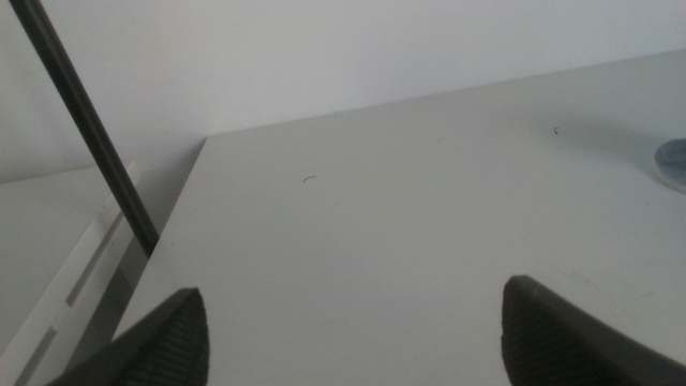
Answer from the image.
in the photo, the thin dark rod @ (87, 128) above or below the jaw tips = above
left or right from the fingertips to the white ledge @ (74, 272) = left
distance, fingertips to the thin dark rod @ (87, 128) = 37.4 cm
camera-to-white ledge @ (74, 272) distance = 47.3 cm
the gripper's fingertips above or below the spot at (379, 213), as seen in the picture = below
